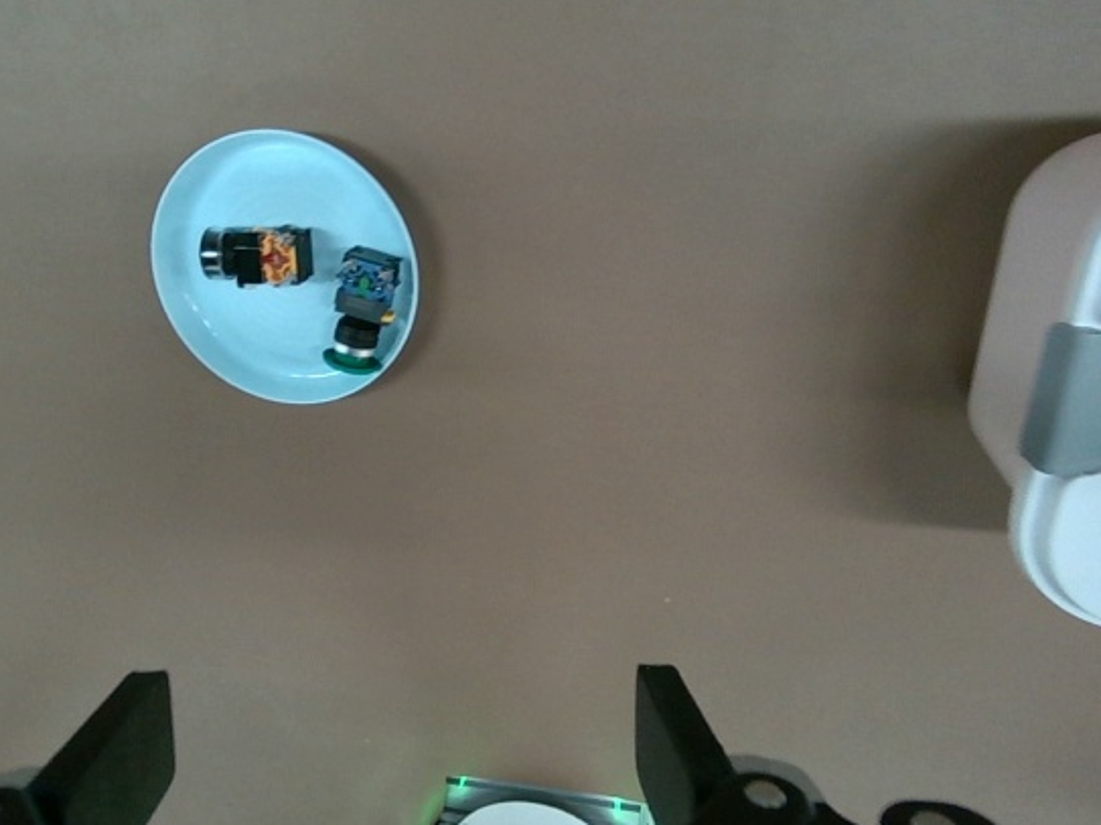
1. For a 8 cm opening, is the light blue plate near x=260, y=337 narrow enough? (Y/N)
N
